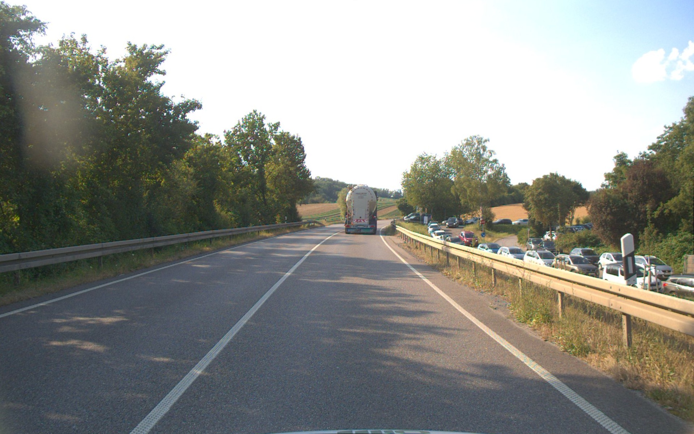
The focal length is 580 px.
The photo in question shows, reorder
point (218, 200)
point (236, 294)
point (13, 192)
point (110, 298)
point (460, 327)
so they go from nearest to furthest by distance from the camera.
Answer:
point (460, 327)
point (110, 298)
point (236, 294)
point (13, 192)
point (218, 200)

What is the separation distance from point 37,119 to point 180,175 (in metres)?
14.6

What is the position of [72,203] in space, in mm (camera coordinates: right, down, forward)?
(-9315, -302, 19419)

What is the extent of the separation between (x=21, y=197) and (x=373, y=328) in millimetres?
13948

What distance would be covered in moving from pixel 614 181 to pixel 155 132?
54.3 meters

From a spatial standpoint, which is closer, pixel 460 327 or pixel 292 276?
pixel 460 327

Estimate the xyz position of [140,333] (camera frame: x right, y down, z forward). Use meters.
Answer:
(-2.81, 1.52, 7.74)

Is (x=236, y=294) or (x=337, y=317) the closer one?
(x=337, y=317)

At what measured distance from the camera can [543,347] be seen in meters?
7.18

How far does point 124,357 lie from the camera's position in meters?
6.52

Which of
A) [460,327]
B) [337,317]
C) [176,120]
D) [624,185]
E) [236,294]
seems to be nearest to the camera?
[460,327]

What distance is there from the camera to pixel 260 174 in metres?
56.8

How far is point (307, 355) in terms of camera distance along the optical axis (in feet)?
21.8

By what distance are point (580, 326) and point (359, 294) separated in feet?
17.6

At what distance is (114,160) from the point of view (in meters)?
22.9

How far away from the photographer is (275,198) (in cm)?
6530

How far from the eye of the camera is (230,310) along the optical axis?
968cm

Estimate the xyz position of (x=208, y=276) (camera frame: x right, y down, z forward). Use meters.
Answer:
(-3.80, 1.58, 15.30)

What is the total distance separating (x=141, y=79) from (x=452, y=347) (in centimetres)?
2206

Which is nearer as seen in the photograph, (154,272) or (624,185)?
(154,272)

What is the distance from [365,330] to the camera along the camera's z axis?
817cm

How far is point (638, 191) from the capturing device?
5340 cm

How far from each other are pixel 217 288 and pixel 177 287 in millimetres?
908
